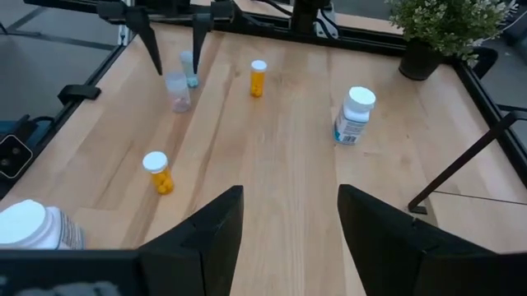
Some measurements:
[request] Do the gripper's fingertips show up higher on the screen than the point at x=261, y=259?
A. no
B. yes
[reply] B
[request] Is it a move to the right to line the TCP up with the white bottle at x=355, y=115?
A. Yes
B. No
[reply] A
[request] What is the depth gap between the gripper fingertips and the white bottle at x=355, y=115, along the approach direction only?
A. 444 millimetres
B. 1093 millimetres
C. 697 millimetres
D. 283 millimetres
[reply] D
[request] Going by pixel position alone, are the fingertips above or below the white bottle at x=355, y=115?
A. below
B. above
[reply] A
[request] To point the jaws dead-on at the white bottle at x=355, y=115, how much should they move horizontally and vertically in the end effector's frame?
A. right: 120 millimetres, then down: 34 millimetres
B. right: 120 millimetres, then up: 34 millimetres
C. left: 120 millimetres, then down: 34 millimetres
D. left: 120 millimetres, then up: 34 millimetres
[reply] A
